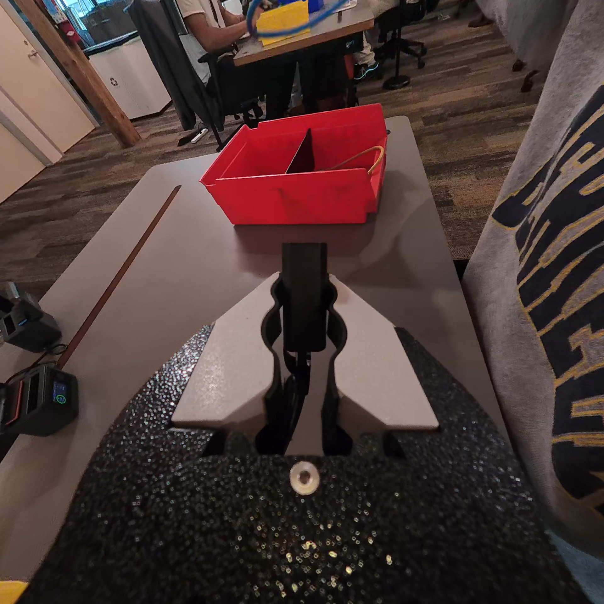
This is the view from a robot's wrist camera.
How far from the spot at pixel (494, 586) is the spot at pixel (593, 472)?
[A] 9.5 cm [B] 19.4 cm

B

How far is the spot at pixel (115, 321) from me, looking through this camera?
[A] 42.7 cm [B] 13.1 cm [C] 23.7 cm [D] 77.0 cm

A

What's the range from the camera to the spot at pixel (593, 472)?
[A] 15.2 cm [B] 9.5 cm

A

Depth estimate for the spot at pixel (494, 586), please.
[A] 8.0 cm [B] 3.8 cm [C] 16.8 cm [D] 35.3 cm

B

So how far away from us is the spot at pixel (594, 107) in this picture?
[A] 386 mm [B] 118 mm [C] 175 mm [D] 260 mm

C

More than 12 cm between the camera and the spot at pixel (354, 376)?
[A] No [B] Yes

A

